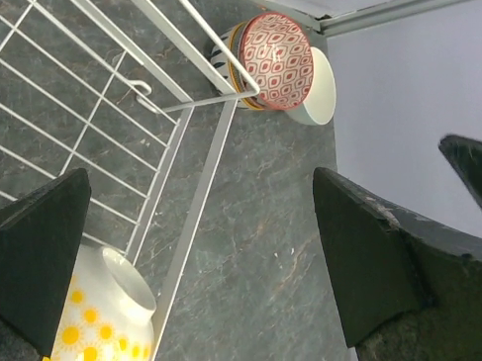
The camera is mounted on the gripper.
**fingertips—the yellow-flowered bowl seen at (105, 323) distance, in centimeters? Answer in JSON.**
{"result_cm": 11.7}

